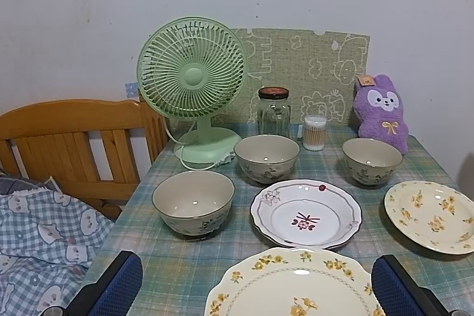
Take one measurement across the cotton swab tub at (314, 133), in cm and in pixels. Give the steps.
Real span ~ 8.7 cm
Edge pixels: (312, 150), (315, 115)
Span in pixels = sqrt((315 - 312)**2 + (150 - 115)**2) = 35 px
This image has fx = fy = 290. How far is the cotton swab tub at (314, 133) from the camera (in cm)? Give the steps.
Depth = focal length * real span / span in pixels = 290 * 8.7 / 35 = 72.1 cm
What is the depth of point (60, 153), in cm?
84.4
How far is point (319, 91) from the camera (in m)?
0.756
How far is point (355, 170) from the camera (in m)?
0.522
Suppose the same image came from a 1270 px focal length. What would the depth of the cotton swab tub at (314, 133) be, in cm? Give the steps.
Depth = focal length * real span / span in pixels = 1270 * 8.7 / 35 = 315.7 cm
